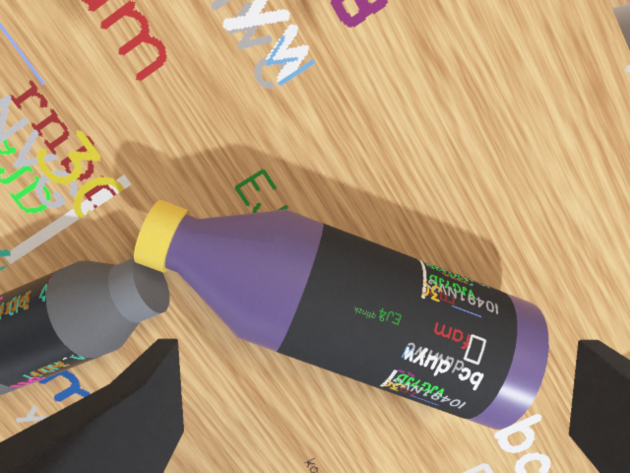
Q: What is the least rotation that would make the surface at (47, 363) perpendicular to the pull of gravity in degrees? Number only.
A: 30
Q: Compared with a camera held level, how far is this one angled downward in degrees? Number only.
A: 72
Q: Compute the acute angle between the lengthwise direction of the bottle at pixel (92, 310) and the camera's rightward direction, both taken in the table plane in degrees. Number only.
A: 23
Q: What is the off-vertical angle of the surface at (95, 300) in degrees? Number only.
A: 54
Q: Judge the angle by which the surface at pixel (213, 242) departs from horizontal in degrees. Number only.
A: 45
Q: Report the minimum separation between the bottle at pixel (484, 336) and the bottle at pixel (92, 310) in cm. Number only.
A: 0.5
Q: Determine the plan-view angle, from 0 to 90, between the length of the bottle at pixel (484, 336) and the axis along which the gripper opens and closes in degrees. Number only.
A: 22
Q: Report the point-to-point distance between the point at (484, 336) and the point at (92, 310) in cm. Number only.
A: 17.1
